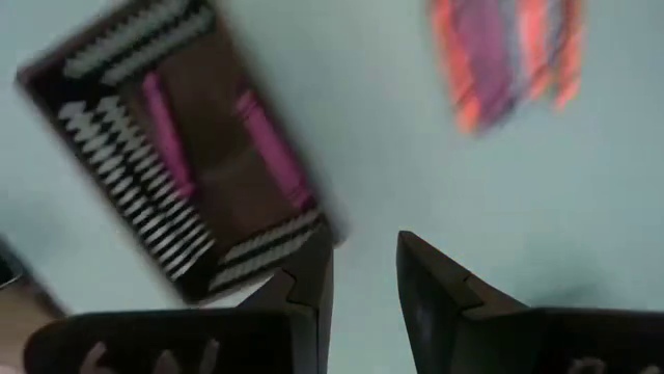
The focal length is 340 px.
The distance between the camera and the spot at pixel <508, 61> comes out to twenty centimetres.
The scene depth at the spot at pixel <334, 127> is twenty-two centimetres.
Of the spot at pixel <128, 99> and the spot at pixel <19, 232>, the one in front from the camera's view is the spot at pixel <128, 99>.
The scene depth at the spot at pixel <397, 68> is twenty-one centimetres.
Going straight from the spot at pixel <128, 99> to the spot at pixel <508, 61> covers twenty-four centimetres.
